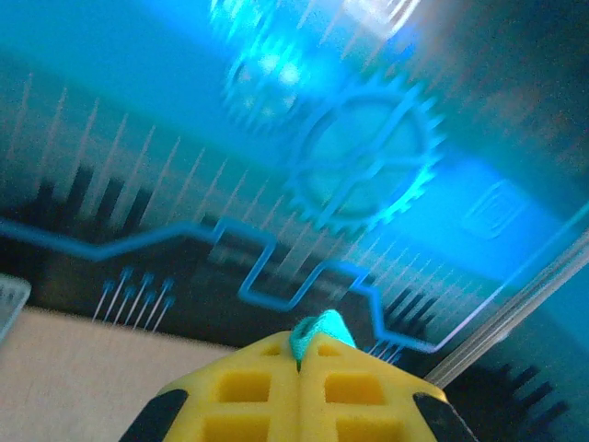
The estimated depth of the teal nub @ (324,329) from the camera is 9.1 centimeters.
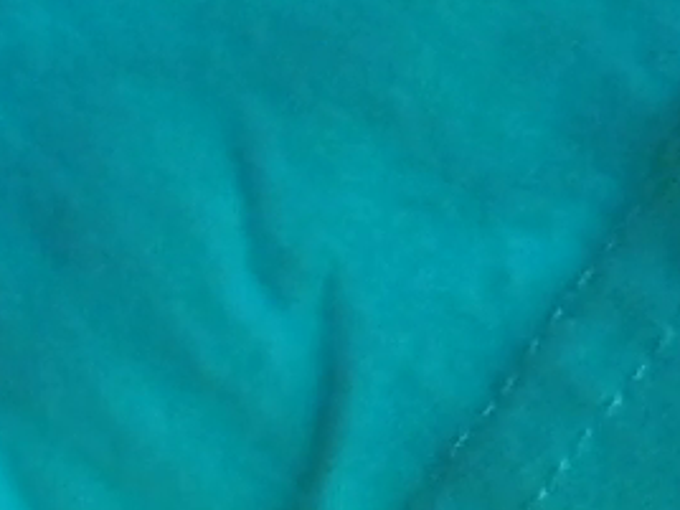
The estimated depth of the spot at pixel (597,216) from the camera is 7.1 centimeters.
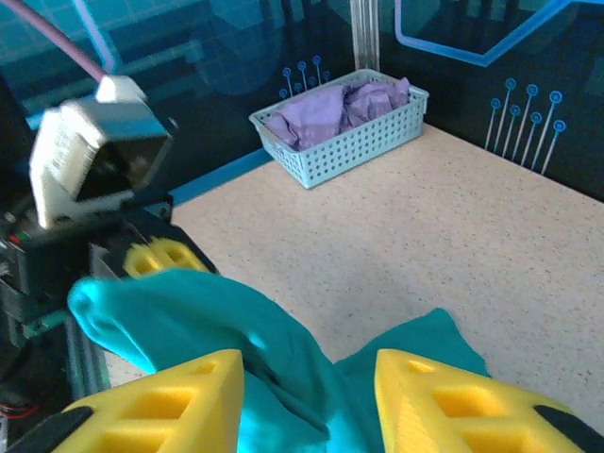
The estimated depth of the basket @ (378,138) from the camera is 67.7 centimeters.
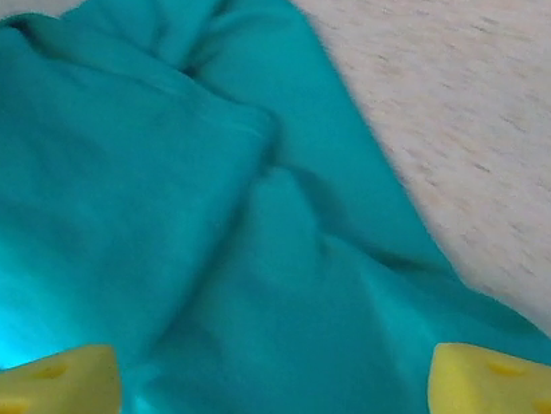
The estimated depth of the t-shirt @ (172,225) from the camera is 20.7 centimeters.
